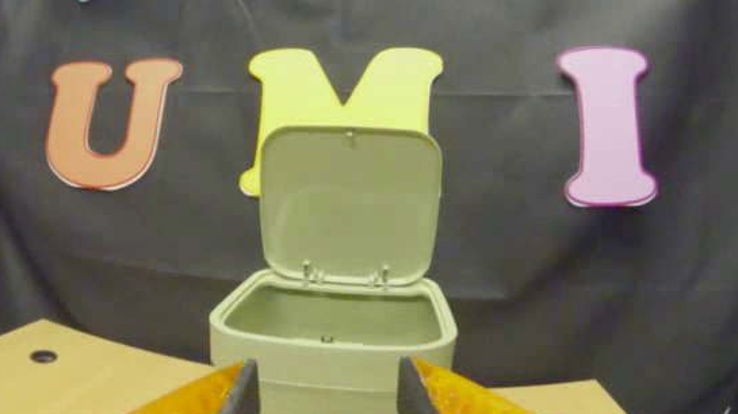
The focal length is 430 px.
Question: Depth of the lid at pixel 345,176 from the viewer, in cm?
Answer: 47

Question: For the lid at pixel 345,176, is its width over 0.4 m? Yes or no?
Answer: no

